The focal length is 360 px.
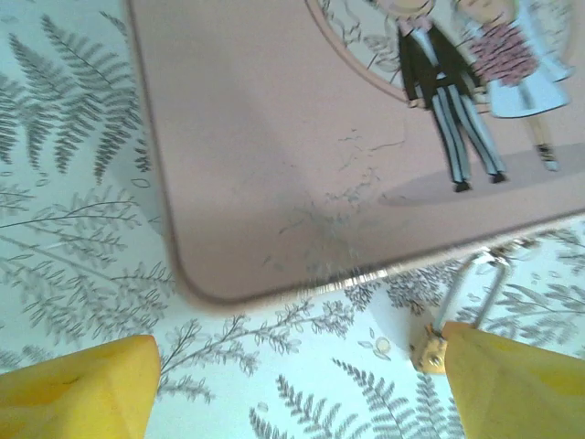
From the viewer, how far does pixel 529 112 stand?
0.130 meters

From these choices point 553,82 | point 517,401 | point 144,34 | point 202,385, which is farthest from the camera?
point 202,385

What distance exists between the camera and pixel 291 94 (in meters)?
0.114

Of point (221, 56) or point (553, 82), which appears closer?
point (221, 56)

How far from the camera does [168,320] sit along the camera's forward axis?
0.562ft

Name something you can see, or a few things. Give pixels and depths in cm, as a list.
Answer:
- padlock (429, 349): 17.4 cm

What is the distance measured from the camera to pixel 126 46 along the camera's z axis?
0.199 meters

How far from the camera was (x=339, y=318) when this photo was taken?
186mm

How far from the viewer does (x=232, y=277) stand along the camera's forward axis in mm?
98

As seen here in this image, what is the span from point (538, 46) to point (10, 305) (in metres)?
0.251

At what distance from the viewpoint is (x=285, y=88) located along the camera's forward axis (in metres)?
0.114

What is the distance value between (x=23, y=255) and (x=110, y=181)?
0.052 metres

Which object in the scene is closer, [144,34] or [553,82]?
[144,34]

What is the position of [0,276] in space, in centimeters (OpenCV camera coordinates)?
(-13.6, 2.6, 16.3)

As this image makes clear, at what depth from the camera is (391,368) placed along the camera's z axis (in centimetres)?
18.5

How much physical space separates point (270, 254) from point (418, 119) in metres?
0.068

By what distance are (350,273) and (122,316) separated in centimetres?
12.1

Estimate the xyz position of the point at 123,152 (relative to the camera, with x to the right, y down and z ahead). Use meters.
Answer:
(-0.090, -0.036, 0.186)
